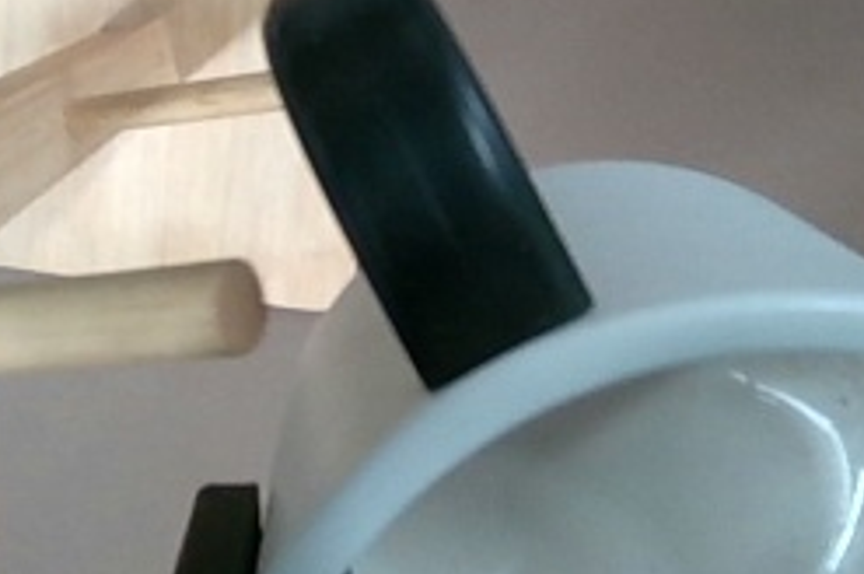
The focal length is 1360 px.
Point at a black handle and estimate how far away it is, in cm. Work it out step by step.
Position in the image: (463, 257)
Edges: (329, 201), (498, 117)
Size in pixels = sqrt((498 - 329)^2 + (201 - 117)^2) = 189 px
Real size ≈ 1.5 cm
Depth = focal length * real size / size in pixels = 1360 * 1.5 / 189 = 10.8 cm
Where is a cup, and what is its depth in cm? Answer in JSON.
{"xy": [844, 512], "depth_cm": 18.7}
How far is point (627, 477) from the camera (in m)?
0.191
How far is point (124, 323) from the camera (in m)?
0.145
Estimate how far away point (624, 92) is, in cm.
46.9
